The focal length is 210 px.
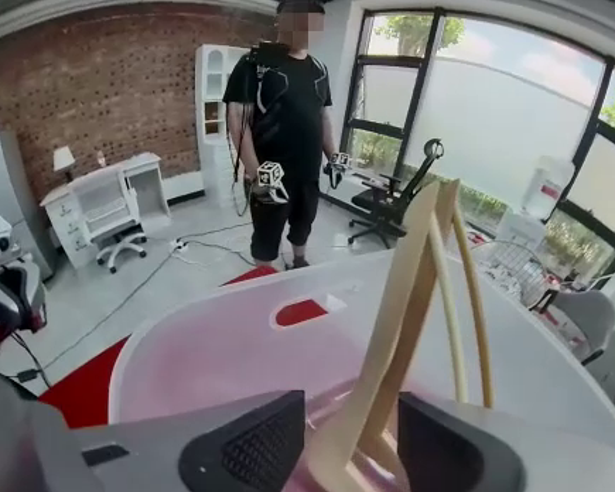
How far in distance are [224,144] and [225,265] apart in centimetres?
153.5

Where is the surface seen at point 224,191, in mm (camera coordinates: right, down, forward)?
(-1071, -708, 2783)

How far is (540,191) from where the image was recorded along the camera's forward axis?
1.03 meters

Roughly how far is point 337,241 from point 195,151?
7.806 feet

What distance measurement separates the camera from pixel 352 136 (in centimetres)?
299.1

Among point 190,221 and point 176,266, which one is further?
point 190,221

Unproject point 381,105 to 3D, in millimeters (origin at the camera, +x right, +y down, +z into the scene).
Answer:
(866, -1876, 2529)

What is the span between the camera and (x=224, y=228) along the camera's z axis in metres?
2.43

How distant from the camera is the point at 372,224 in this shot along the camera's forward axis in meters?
2.58

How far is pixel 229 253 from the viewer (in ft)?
6.67

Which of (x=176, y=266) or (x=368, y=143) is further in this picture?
(x=368, y=143)

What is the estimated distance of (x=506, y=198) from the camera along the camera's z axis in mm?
1708

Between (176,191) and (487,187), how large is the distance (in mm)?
3930

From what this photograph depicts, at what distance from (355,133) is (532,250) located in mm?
2646

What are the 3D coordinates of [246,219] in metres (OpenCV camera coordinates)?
(-0.720, -0.316, 2.605)

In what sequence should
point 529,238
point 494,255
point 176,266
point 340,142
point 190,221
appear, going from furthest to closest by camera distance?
point 340,142
point 190,221
point 176,266
point 494,255
point 529,238

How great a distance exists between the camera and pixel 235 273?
71.10 inches

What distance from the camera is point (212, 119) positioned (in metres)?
2.82

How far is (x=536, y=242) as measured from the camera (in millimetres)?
1106

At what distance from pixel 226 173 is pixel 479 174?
2.96 meters

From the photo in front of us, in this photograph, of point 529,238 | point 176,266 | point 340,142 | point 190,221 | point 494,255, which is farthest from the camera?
point 340,142

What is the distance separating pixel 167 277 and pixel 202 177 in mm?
1848

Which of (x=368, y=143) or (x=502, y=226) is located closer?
(x=502, y=226)
